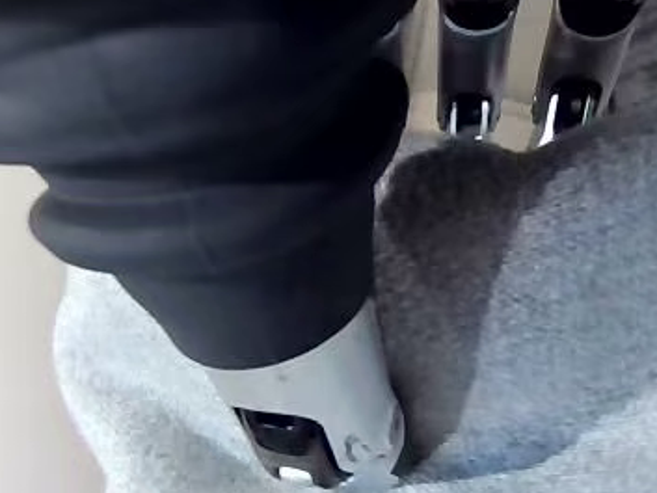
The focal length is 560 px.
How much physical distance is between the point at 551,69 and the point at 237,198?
116 millimetres

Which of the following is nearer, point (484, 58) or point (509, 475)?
point (509, 475)

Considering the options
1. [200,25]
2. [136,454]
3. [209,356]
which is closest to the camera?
[200,25]

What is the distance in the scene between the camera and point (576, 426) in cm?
8.4

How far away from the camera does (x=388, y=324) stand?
9.8 cm

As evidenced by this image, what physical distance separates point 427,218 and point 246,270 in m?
0.041

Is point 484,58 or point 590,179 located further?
point 484,58

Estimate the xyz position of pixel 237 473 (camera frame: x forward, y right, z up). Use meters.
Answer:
(0.108, -0.017, -0.043)

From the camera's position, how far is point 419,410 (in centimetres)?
9.6

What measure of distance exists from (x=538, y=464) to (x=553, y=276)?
1.19 inches

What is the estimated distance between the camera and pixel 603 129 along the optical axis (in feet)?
0.305

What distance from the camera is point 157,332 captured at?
0.129 metres

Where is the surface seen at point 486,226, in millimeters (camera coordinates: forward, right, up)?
(94, 27, 3)

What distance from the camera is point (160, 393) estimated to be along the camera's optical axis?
0.413 feet

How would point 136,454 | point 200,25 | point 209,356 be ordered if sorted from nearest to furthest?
1. point 200,25
2. point 209,356
3. point 136,454

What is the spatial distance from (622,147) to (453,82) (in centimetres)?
7.2

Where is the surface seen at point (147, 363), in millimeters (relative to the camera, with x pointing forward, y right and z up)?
(130, -40, -26)

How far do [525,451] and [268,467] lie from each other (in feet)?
0.145

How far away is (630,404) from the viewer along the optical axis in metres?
0.082

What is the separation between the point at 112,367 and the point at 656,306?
11.3cm

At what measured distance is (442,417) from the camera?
94 mm

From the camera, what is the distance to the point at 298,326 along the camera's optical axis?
7.6 cm

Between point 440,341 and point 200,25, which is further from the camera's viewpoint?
point 440,341
